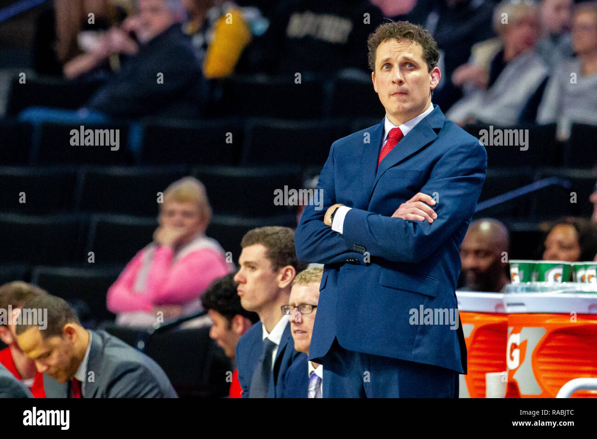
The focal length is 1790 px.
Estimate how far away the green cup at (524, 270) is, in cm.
488.7
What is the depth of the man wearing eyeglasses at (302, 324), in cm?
468.4
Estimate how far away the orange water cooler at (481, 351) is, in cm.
469.5
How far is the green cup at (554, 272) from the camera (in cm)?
482.0
